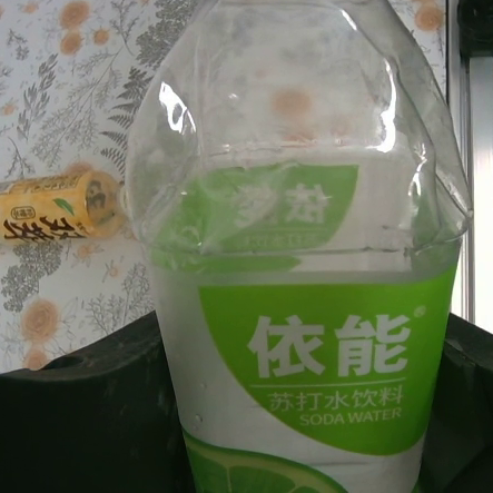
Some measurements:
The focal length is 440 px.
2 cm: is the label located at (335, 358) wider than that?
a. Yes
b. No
a
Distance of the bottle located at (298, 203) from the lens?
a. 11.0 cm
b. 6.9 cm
b
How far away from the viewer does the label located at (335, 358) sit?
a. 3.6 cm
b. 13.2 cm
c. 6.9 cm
c
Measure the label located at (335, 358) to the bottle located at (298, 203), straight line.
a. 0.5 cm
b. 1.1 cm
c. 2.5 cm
c
